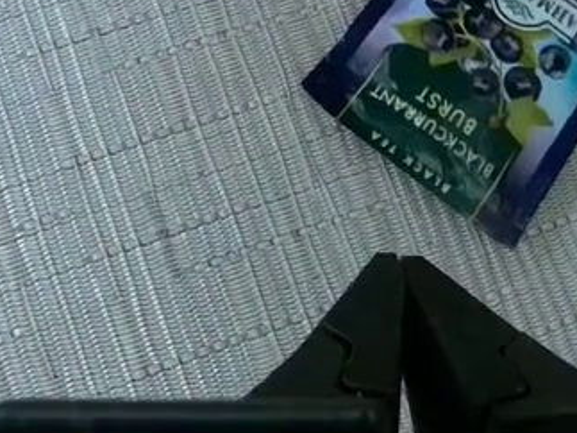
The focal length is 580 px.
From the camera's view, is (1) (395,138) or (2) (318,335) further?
(1) (395,138)

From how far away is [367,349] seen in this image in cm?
6.9

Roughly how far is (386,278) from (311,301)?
0.168 ft

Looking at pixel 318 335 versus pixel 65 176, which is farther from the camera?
pixel 65 176

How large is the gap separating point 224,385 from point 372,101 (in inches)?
3.07

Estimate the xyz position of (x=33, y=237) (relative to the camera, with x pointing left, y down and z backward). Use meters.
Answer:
(0.061, 0.005, -0.147)

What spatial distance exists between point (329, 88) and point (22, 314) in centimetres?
9.1

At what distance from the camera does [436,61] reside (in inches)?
5.61

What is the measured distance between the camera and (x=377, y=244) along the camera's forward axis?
0.468 ft

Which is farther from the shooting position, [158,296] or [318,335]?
[158,296]

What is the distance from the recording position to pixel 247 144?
0.146 metres

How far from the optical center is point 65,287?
14.6 centimetres

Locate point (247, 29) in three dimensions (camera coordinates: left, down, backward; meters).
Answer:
(0.010, -0.048, -0.148)

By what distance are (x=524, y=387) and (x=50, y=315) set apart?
11.8 centimetres

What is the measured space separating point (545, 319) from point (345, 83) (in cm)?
7.7

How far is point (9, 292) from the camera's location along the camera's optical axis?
147mm

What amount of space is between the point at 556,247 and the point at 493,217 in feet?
0.061

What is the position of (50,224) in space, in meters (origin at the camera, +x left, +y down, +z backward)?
(0.057, 0.002, -0.147)

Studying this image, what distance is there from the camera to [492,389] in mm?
60

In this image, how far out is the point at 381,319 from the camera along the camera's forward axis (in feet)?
0.253

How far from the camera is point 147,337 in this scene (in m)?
0.144
